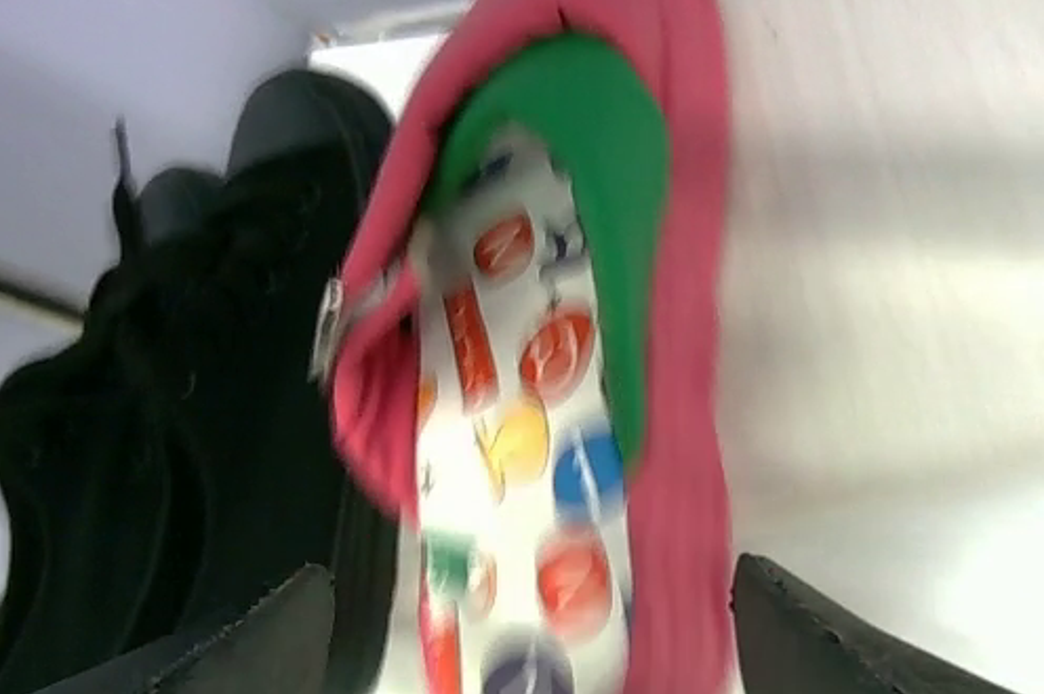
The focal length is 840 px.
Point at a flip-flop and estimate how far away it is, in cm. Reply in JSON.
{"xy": [567, 118], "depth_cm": 17.0}
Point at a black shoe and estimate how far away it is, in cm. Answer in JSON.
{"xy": [215, 341], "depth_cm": 26.9}
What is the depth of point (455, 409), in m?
0.223
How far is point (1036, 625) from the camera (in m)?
0.167
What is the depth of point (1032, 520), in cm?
17.0
